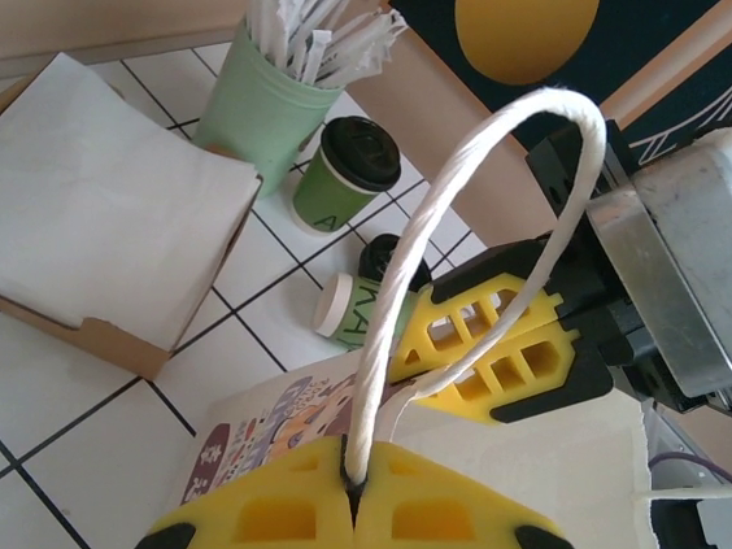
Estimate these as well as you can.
I'd like to know which is nearer the camera: point (513,21) or the takeout coffee located at (348,175).
the takeout coffee located at (348,175)

I'd like to know which is nearer the camera: point (501,74) or point (47,543).
point (47,543)

I'd like to know which is nearer the camera: point (22,191) or point (402,362).
point (402,362)

